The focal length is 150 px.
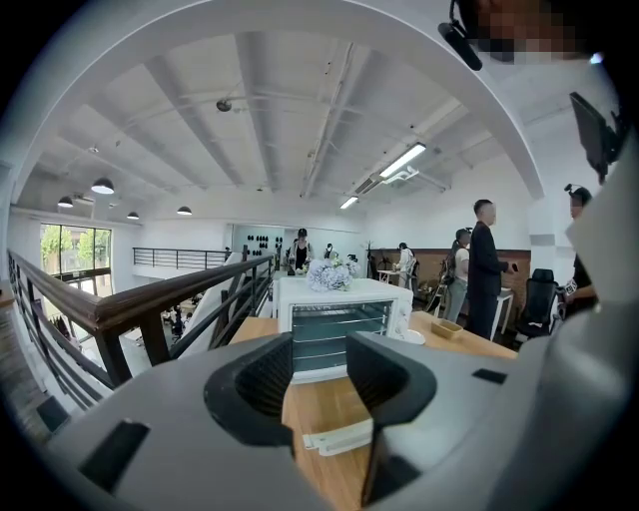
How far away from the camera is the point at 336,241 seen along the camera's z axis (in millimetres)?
6075

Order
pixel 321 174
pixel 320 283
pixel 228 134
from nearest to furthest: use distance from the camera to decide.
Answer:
pixel 320 283 < pixel 228 134 < pixel 321 174

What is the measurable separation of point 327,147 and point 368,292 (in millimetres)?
3684

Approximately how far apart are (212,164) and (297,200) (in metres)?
3.296

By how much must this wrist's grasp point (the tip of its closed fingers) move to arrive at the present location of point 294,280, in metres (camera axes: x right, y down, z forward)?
(-0.093, 0.030, 0.428)

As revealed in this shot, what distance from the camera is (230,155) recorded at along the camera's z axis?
3.444 m

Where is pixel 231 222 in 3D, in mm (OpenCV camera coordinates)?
(-3437, -1442, 5454)

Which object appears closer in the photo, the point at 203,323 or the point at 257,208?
the point at 203,323

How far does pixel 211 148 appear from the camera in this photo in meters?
2.960

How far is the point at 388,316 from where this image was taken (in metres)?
0.438

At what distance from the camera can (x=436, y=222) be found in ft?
10.088

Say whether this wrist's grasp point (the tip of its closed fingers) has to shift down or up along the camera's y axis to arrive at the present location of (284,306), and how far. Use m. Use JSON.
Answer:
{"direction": "down", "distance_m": 0.062}

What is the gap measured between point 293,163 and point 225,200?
3.388 m

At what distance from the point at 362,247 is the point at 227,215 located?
227.30 inches

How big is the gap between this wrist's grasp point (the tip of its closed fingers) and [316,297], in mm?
256

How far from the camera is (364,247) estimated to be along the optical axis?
247.63 inches

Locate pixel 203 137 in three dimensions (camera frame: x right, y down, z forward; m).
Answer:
(-2.737, -2.908, 2.498)

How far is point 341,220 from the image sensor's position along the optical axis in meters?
6.092

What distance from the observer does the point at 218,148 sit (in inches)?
120.44

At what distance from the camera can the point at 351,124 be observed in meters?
2.203

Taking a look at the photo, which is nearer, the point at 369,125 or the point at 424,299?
the point at 369,125

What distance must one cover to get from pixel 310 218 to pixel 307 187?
1289mm

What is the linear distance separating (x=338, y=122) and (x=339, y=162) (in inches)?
53.25

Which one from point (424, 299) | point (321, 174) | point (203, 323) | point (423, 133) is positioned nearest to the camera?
point (203, 323)

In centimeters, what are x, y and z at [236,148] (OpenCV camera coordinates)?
(-213.4, -289.8, 315.9)

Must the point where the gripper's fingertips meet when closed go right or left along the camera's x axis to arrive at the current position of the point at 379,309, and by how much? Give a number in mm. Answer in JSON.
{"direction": "right", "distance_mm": 202}

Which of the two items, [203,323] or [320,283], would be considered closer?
[320,283]
